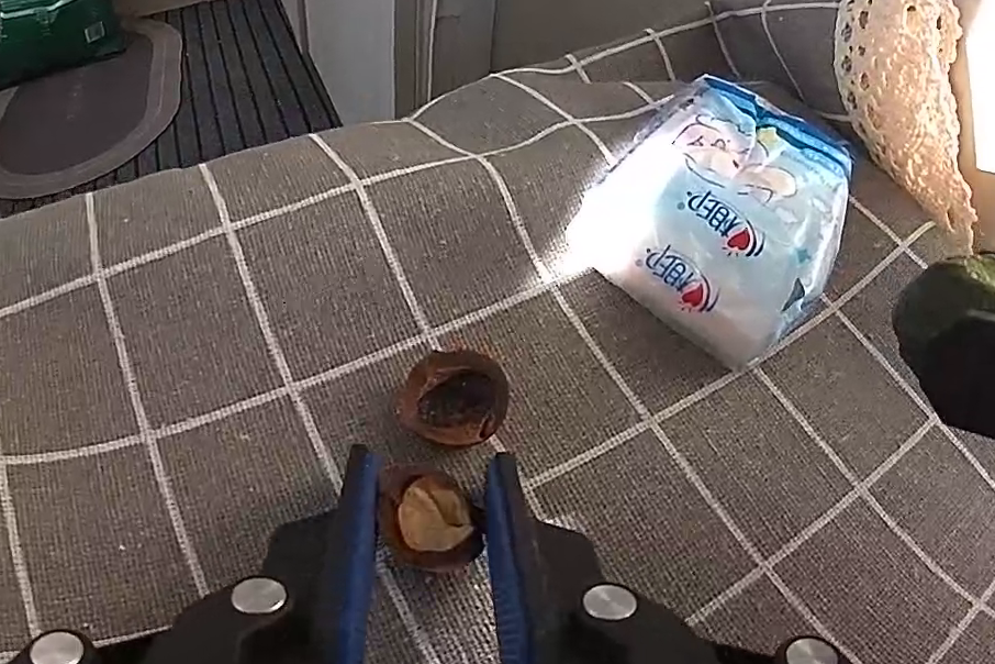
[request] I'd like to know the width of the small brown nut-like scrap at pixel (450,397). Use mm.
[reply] About 23 millimeters
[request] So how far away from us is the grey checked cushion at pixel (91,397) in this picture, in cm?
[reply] About 13.1 centimeters
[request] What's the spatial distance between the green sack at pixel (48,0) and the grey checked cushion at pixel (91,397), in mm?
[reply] About 1182 millimeters
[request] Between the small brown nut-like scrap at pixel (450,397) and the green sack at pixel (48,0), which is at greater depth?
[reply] The green sack
